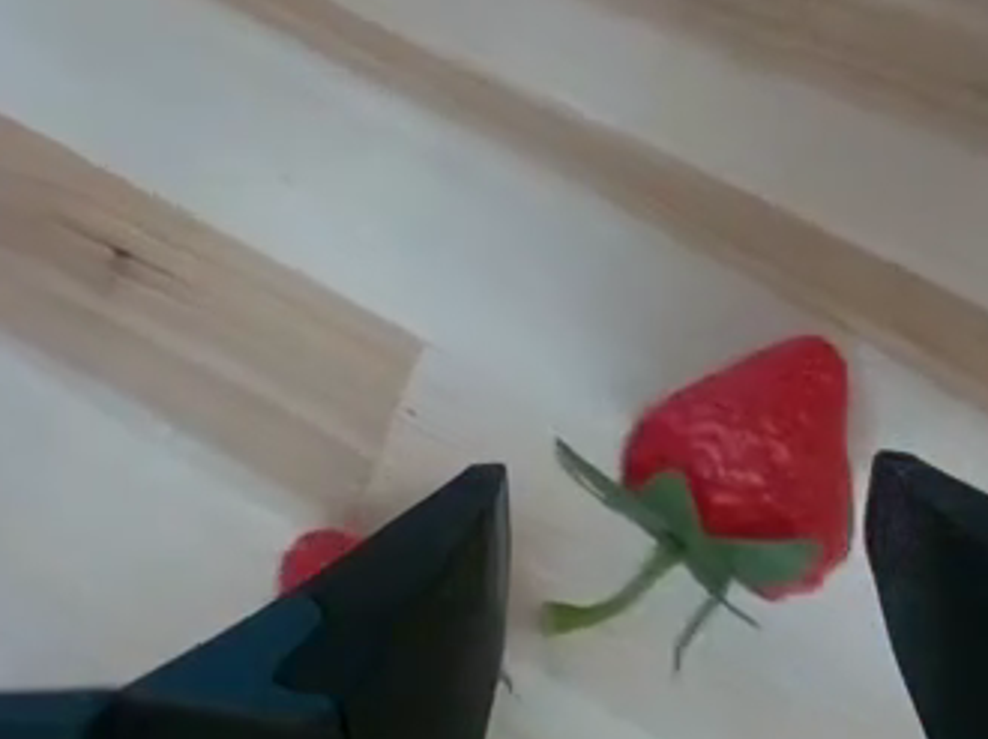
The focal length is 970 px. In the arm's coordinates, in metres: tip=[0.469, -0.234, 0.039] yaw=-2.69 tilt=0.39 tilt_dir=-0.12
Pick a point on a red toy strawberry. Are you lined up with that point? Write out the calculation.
Red toy strawberry: pixel (735, 489)
Where the gripper would land: (702, 479)
Gap right in the picture ≈ 0.004 m
Gap up in the picture ≈ -0.001 m
Picture right, in the arm's axes = (cos(yaw), sin(yaw)) = (cos(-2.69), sin(-2.69)) = (-0.900, -0.436)
Picture up, in the arm's axes = (-sin(yaw), cos(yaw)) = (0.436, -0.900)
Move = gap right · picture right + gap up · picture up = 0.004 · (-0.900, -0.436) + (-0.001) · (0.436, -0.900) = (-0.004, -0.001) m
Goal = tip + move = (0.469, -0.234) + (-0.004, -0.001) = (0.465, -0.235) m
Distance to move = √((-0.004)² + (-0.001)²) = 0.004 m
Lined up (within 0.02 m)? 0.004 < 0.02, so yes
